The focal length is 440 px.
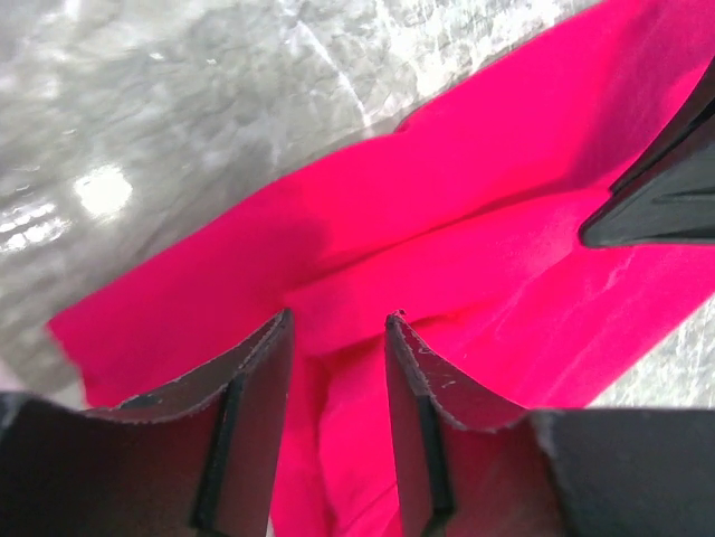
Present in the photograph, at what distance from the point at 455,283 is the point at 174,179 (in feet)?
0.442

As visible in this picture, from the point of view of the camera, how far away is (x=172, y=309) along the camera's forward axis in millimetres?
174

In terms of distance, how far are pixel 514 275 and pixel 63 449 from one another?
216mm

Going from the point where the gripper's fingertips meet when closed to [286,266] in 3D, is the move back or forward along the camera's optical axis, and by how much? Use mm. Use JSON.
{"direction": "forward", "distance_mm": 45}

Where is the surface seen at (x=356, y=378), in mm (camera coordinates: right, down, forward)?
(1, 51, 208)

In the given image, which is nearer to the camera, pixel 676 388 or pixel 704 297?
pixel 704 297

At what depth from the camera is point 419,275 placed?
0.210 m

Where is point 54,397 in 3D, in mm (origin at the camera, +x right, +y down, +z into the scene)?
(-121, 51, 173)

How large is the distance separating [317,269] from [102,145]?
9.8 centimetres

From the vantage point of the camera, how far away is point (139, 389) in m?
0.172

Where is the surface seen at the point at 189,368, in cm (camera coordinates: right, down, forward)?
(-6.9, 4.0, 18.0)

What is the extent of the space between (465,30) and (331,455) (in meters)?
0.218

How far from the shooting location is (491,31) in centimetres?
21.8

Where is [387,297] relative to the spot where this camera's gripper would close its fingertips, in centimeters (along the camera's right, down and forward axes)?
(2.1, -0.6, 5.7)

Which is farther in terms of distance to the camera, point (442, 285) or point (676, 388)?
point (676, 388)

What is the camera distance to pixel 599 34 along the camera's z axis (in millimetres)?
238

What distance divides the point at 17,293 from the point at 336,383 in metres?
0.134

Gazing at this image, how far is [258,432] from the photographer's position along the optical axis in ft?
0.317

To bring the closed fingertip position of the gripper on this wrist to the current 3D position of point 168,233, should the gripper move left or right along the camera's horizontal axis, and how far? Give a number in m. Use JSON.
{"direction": "left", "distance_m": 0.071}

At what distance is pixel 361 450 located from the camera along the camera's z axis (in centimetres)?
21.8

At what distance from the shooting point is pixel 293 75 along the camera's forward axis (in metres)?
0.185

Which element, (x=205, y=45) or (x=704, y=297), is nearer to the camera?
(x=205, y=45)

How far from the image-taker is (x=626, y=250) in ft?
0.896

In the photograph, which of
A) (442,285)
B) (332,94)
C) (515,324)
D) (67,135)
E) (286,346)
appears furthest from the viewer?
(515,324)

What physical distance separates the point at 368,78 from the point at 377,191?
5.1cm

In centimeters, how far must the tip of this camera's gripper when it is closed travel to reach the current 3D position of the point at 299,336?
5.4

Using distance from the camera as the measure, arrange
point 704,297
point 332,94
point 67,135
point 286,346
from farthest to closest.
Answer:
point 704,297 > point 332,94 > point 67,135 > point 286,346
